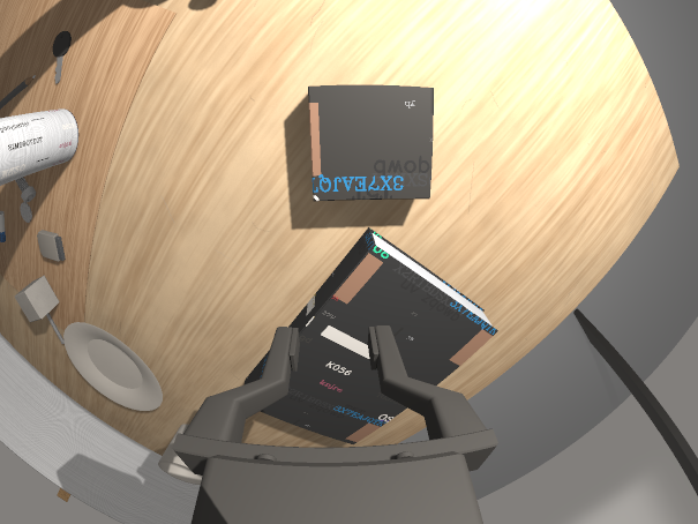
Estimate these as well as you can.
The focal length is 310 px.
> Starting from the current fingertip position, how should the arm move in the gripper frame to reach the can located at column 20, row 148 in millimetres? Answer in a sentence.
Go 234 mm to the left, 93 mm up and 62 mm forward.
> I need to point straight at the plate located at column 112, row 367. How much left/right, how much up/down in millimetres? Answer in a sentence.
Adjust 305 mm to the left and 205 mm down.
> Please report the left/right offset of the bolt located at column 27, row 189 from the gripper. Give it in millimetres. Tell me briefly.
Maybe 330 mm to the left.
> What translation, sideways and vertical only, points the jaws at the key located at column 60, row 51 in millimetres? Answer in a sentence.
Move the gripper 258 mm to the left and 181 mm up.
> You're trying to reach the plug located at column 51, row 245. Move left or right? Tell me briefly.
Left.
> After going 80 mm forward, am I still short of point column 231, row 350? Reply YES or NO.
YES
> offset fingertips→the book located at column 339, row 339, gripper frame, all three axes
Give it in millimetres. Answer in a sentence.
You'd move 6 mm to the right, 97 mm down and 101 mm forward.
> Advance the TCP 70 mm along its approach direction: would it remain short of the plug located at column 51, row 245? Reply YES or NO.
YES
